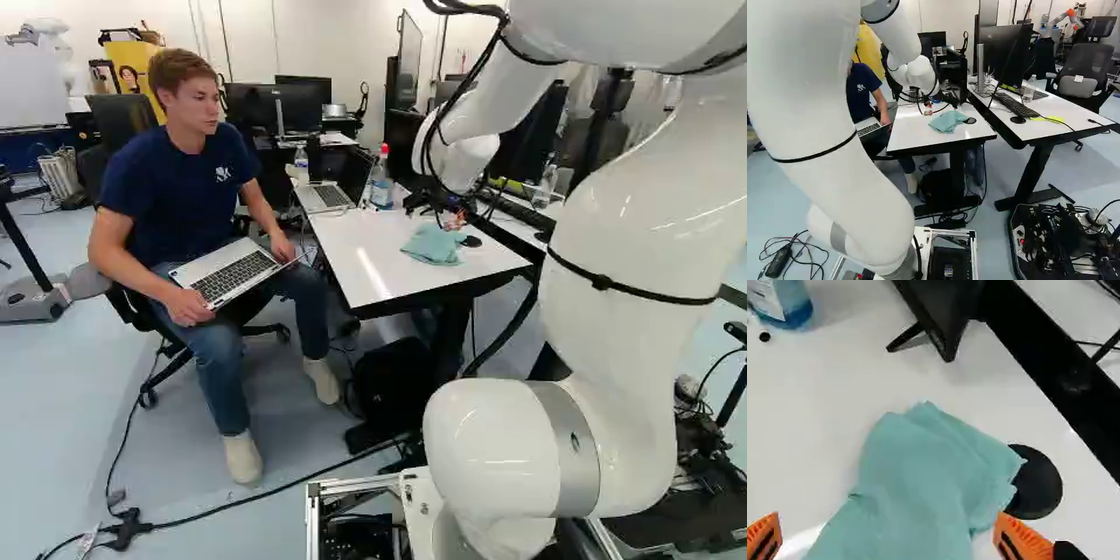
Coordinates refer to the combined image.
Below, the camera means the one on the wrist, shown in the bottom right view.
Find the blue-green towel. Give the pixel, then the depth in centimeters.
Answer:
(906, 527), 25.3 centimeters

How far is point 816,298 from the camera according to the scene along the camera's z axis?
43.4cm

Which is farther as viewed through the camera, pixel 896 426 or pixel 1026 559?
pixel 896 426

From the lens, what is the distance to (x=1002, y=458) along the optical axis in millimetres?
317

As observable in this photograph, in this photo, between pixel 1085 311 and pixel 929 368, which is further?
pixel 1085 311

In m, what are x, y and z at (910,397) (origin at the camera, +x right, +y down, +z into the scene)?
(-0.032, -0.029, 0.363)

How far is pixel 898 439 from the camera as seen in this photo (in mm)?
305

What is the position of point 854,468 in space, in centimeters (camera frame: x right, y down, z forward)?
(-9.3, 5.7, 30.1)

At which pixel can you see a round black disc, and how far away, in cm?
[1035,483], 32.4 cm

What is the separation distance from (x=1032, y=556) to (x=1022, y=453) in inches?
8.49

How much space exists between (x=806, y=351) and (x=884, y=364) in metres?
0.116

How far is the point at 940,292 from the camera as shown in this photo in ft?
1.006

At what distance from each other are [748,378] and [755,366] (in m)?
0.022

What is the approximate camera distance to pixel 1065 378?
0.419 metres

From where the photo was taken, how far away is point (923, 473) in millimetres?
282

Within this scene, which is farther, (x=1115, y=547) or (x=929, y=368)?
(x=929, y=368)

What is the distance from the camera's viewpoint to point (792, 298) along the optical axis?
359mm

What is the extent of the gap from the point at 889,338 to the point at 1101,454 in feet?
1.050

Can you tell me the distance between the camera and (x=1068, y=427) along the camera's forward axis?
0.371 m
